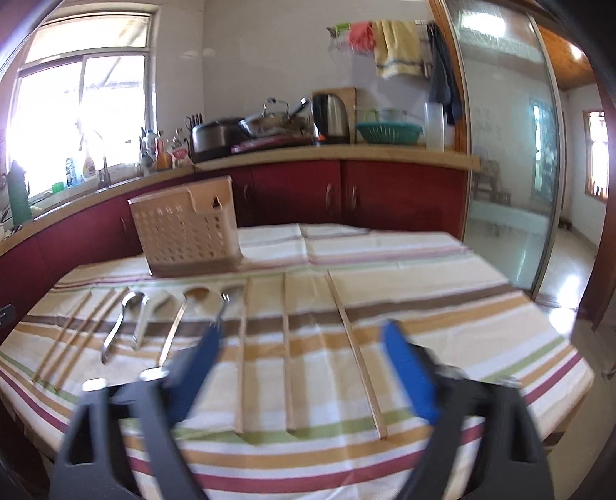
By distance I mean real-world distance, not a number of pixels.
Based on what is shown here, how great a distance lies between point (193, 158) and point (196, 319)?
1.219 meters

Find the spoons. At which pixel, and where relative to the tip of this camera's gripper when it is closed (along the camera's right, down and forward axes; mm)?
[123,319], offset (-259, 45, 136)

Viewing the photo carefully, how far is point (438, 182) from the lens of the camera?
1.819 ft

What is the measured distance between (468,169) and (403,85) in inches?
29.40

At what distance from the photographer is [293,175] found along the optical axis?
75.8 cm

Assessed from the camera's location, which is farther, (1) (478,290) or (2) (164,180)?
(2) (164,180)

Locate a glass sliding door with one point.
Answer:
[508, 154]

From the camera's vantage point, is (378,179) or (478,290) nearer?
(478,290)

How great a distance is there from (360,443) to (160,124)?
6.073 feet

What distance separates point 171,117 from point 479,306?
1.910 m

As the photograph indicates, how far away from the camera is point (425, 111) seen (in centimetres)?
72.2

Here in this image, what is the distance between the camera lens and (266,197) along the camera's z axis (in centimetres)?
85.2

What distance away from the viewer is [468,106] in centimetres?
76.1

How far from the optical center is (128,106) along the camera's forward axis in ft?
3.379

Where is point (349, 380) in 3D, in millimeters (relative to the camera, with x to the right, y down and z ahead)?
(42, 101, 183)

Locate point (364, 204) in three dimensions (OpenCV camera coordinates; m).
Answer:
(0.195, -0.183, 0.695)

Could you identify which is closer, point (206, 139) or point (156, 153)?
point (206, 139)

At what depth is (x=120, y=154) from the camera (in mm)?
1076

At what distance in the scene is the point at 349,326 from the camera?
0.244m
